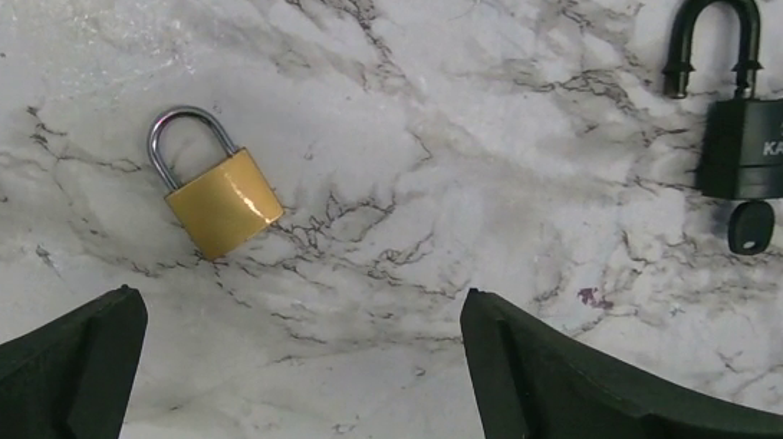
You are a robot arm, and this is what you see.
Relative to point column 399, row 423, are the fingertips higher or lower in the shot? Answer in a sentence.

In the shot, the fingertips appear higher than point column 399, row 423.

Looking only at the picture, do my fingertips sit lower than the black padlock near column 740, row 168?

Yes.

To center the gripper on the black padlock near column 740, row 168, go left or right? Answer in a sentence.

The answer is right.

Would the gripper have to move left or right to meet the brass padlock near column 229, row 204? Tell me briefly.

Left, no doubt.

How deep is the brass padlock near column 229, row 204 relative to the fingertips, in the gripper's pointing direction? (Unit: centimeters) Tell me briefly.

6.6 cm ahead.

